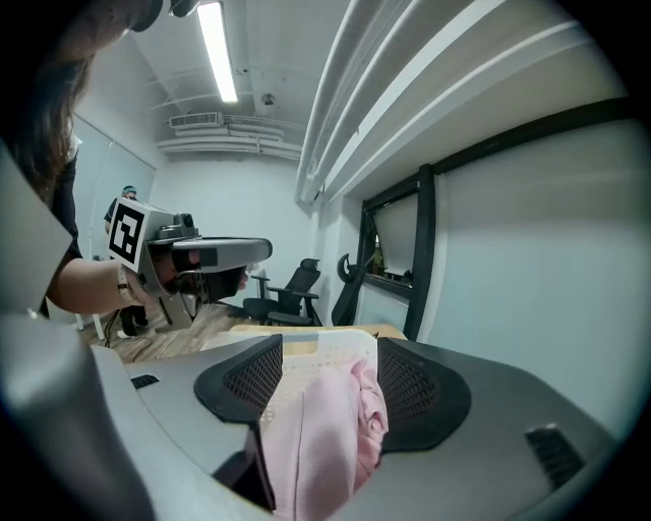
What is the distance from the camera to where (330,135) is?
6.737 ft

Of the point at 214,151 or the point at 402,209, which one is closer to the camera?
the point at 402,209

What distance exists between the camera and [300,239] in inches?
102.90

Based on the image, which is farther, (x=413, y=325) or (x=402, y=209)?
(x=402, y=209)

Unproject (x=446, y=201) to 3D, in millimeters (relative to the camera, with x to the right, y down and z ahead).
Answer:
(772, -384, 812)

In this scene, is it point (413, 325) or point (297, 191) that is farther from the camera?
point (297, 191)

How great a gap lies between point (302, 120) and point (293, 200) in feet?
4.395

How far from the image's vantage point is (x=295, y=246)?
259.9 centimetres

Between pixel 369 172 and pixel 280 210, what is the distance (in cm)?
178.5

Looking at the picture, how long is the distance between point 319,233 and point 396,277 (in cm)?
130.5

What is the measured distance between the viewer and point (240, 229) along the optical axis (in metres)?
2.343

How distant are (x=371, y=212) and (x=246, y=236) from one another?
1.982 meters

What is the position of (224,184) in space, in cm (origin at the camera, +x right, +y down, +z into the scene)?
(-175.3, -131.5, 219.5)

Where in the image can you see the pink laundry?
(326,438)

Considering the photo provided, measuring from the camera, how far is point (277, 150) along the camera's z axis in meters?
2.093

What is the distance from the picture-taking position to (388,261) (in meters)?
1.778

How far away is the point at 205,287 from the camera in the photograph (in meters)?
0.170

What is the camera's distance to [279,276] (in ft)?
8.416
